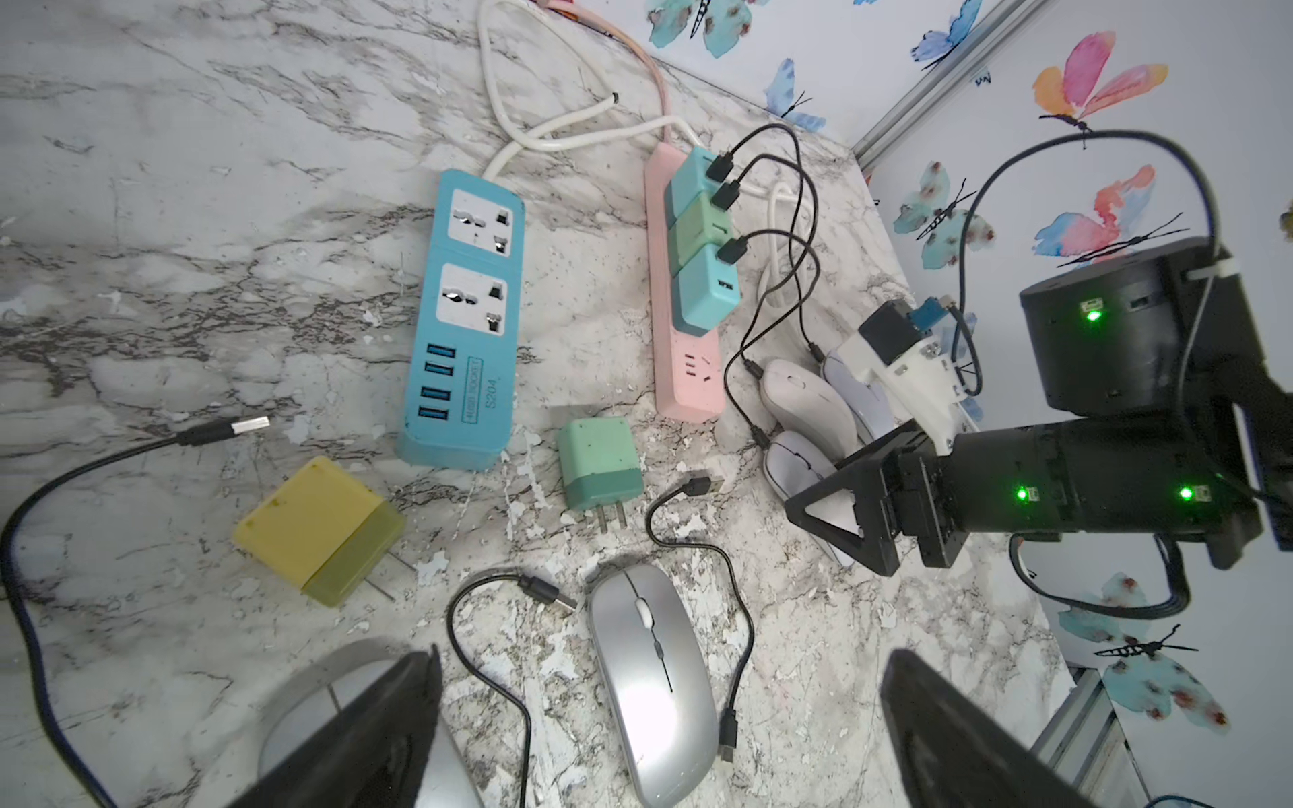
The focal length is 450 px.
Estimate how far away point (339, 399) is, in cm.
22.1
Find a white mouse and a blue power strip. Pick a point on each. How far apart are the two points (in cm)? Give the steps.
White mouse: at (805, 405), depth ~ 37.5 cm
Blue power strip: at (455, 433), depth ~ 21.4 cm
Difference in the image plane ~ 22.0 cm
Depth difference = 37.5 - 21.4 = 16.1 cm
Straight-line distance = sqrt(difference in the image plane**2 + depth difference**2) = sqrt(22.0**2 + 16.1**2) = 27.3 cm
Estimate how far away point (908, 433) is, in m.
0.28
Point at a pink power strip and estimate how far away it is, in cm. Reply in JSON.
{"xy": [689, 363], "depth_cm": 31.8}
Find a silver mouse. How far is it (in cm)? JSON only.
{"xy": [644, 637], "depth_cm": 24.0}
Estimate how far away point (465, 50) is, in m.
0.34
